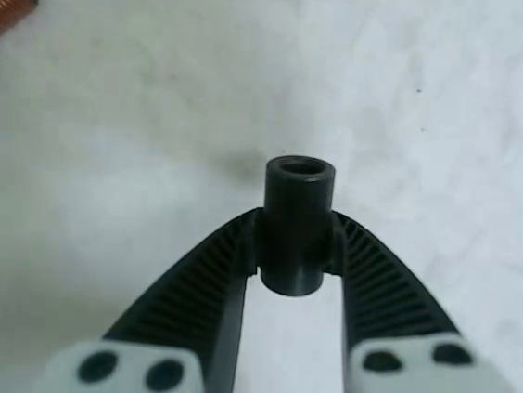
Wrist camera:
**Question:** How long is the black sleeve, measured along its longest visible side?
(A) 2.1 centimetres
(B) 4.1 centimetres
**Answer:** B

**Question:** Quick check: width of the black sleeve?
(A) 2.1 centimetres
(B) 3.5 centimetres
**Answer:** A

**Question:** How far back from the lens is the black sleeve?
(A) 3.2 centimetres
(B) 11.4 centimetres
(C) 6.0 centimetres
**Answer:** B

